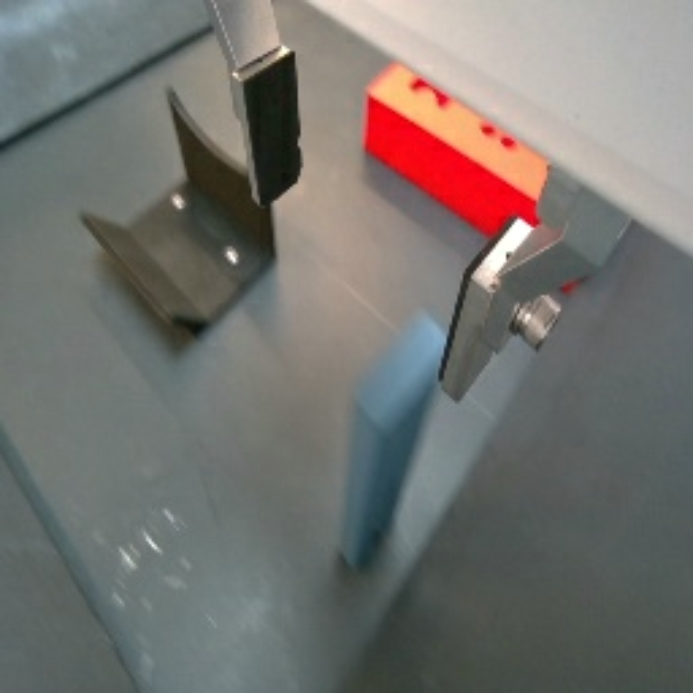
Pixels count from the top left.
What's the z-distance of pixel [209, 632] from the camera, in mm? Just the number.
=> 249
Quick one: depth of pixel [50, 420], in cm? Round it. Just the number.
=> 30
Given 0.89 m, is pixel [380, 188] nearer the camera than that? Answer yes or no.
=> Yes
